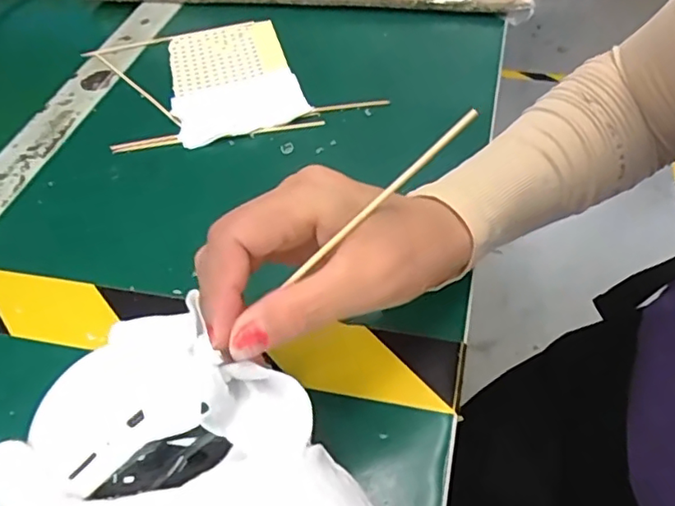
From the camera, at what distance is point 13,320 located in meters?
0.33

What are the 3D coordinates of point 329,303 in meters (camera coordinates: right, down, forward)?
(-0.003, 0.018, 0.209)

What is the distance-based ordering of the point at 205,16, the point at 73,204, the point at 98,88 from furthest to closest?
the point at 205,16
the point at 98,88
the point at 73,204

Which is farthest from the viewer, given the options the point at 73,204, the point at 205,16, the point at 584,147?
the point at 205,16

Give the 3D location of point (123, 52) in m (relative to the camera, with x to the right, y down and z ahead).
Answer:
(-0.187, -0.176, 0.522)

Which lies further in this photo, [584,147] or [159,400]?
[584,147]

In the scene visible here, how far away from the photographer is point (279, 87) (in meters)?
0.44

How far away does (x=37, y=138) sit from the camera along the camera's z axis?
444 mm

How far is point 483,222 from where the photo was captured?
10.37 inches

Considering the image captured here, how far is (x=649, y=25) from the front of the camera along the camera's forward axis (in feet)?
1.07

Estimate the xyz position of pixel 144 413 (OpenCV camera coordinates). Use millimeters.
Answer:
(-63, 52, 198)

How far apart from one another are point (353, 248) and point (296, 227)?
0.02 meters

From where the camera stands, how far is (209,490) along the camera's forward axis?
197mm

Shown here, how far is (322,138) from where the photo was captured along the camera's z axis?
1.335ft

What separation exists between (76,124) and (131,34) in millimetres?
134

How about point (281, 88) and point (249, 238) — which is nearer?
point (249, 238)

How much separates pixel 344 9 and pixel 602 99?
28.0 cm

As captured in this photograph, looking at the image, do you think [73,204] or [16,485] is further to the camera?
[73,204]

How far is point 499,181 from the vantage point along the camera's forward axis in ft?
0.93

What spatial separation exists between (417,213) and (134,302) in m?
0.18

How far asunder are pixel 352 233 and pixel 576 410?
0.32m

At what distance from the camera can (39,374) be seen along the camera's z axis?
0.31 metres
